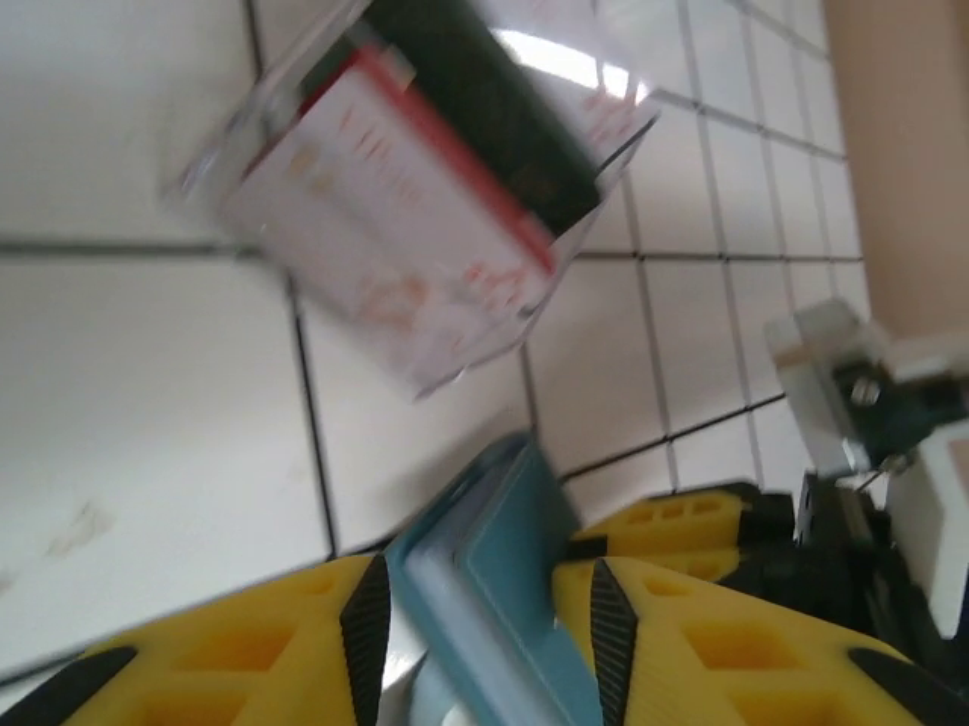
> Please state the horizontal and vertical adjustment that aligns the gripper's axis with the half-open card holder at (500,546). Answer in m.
0.004 m right, then 0.068 m down
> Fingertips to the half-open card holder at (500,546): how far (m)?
0.105 m
